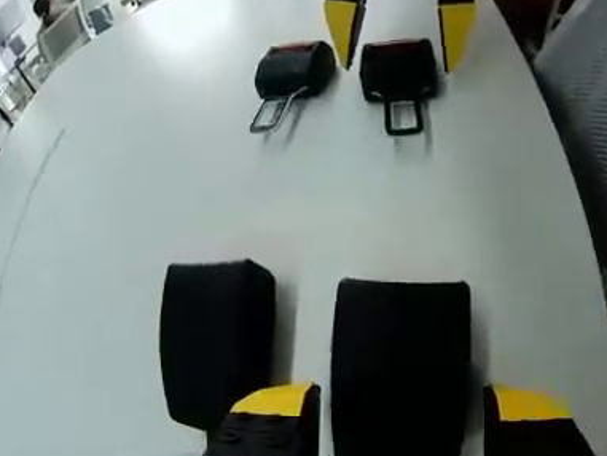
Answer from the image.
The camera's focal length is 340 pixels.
Who's farther from the camera here, the surface at (458, 109) or the surface at (145, 78)?
the surface at (145, 78)
For this image, determine the depth of the surface at (456, 131). Use cm. Round it.
about 17 cm
The surface at (292, 247) — depth (cm)? Round it.
about 17 cm
